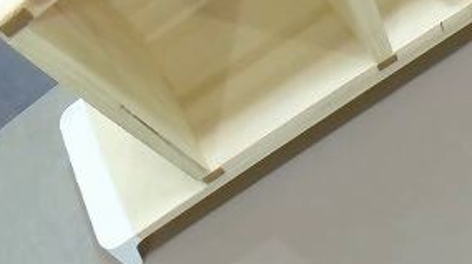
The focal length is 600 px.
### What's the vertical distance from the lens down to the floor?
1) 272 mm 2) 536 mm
2)

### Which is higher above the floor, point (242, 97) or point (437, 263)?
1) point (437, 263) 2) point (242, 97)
2)

